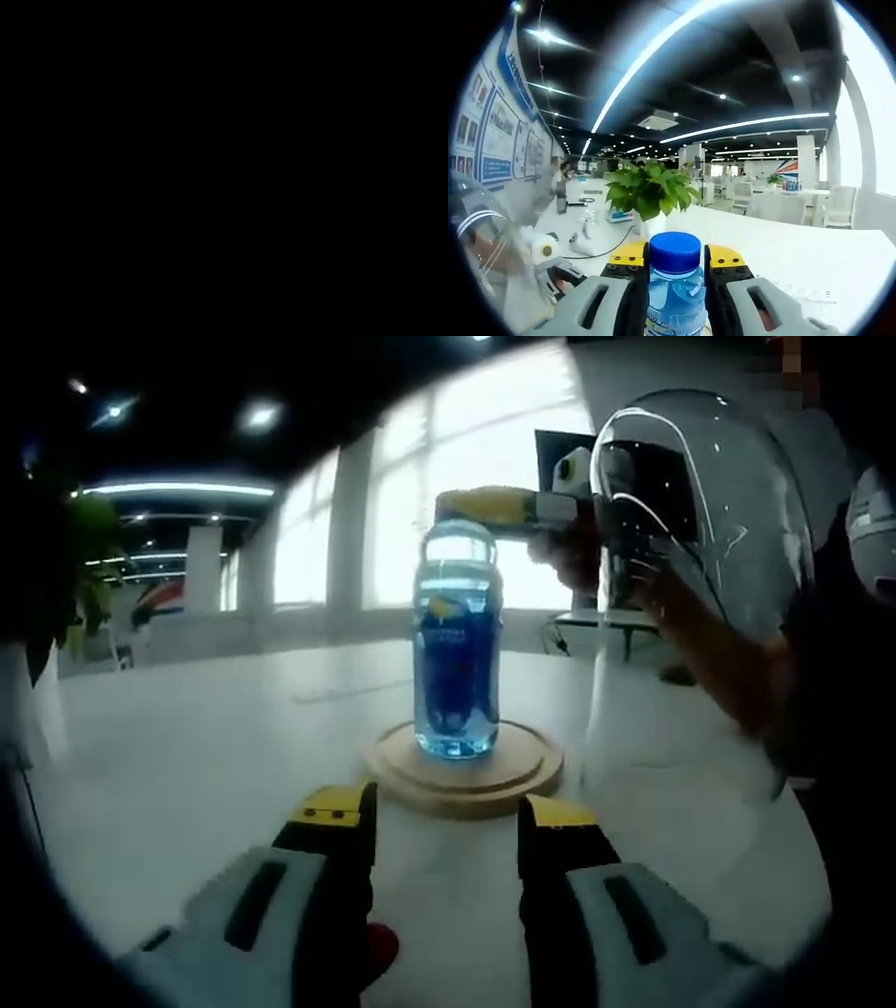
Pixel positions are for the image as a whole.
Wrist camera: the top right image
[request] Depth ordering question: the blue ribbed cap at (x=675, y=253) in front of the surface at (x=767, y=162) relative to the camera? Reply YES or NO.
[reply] YES.
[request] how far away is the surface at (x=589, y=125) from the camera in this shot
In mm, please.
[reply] About 4078 mm.
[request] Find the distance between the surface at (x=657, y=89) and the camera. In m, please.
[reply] About 2.786 m.
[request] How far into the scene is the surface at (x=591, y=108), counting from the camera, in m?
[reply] About 3.183 m.
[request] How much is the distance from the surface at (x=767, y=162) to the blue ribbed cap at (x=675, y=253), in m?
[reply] About 5.408 m.
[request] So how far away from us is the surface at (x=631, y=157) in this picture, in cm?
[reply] About 498.4 cm.
